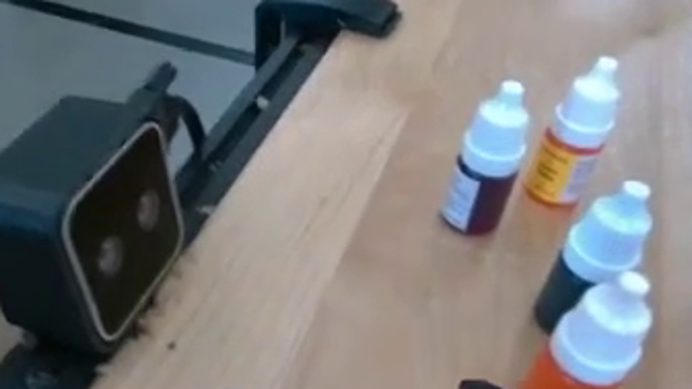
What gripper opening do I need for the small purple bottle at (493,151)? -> 16mm
